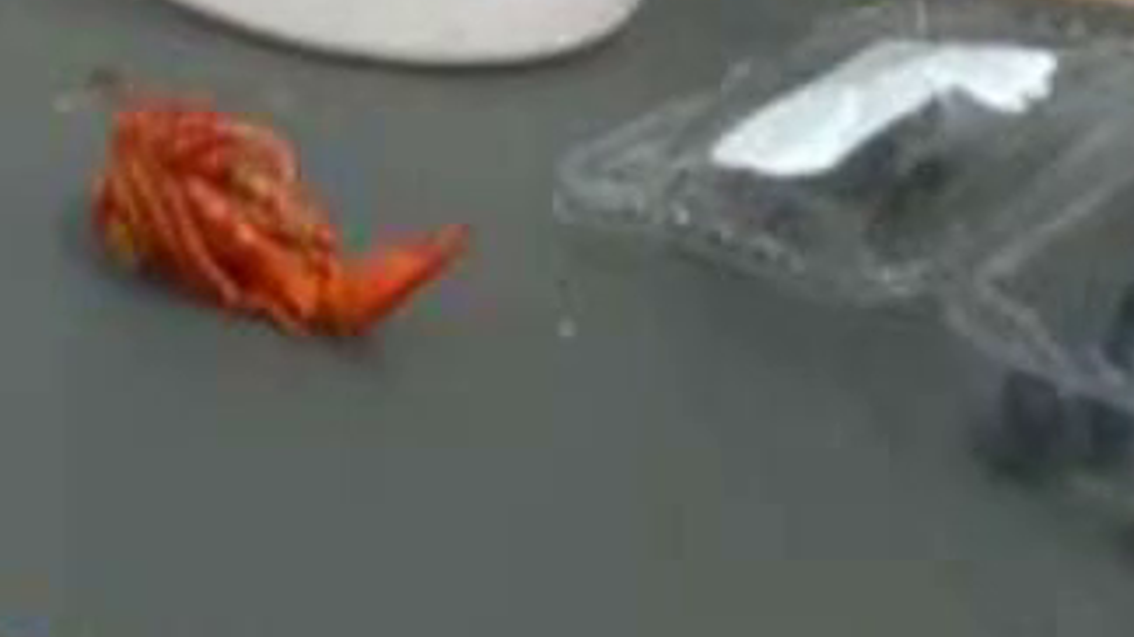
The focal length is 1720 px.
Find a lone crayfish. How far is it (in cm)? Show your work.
Position in the image: (246, 215)
Edge pixels: (103, 158), (418, 293)
Size in pixels = √((418 - 103)² + (293 - 158)²) = 343 px
Physical size ≈ 7.0 cm
Depth = focal length × physical size / size in pixels = 1720 × 7.0 / 343 = 35.1 cm
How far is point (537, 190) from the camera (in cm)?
43.0
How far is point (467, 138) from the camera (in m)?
0.45
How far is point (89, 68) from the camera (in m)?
0.45
